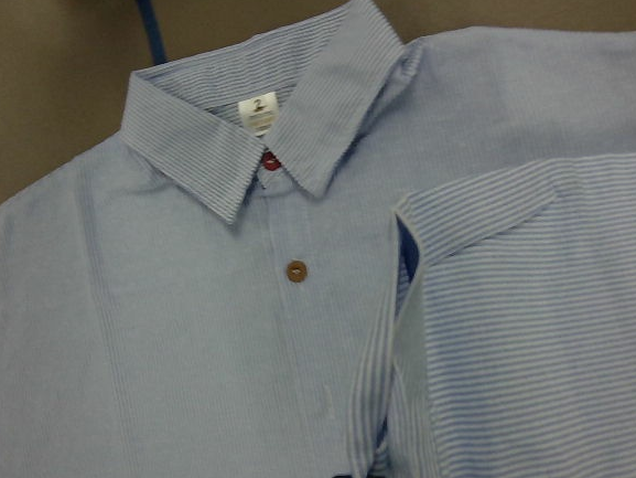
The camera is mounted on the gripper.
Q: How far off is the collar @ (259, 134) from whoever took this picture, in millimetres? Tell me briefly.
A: Relative to the camera, the collar @ (259, 134) sits at a depth of 324 mm.
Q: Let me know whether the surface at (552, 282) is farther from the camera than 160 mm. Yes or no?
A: yes
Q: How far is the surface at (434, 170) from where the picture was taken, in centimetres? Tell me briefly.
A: From where the picture was taken, the surface at (434, 170) is about 29.4 cm away.
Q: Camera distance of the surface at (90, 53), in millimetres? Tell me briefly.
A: The camera is separated from the surface at (90, 53) by 352 mm.
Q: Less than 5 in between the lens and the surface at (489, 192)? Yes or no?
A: no
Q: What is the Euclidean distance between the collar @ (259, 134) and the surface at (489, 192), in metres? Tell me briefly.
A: The surface at (489, 192) lies at a distance from the collar @ (259, 134) of about 0.148 m.
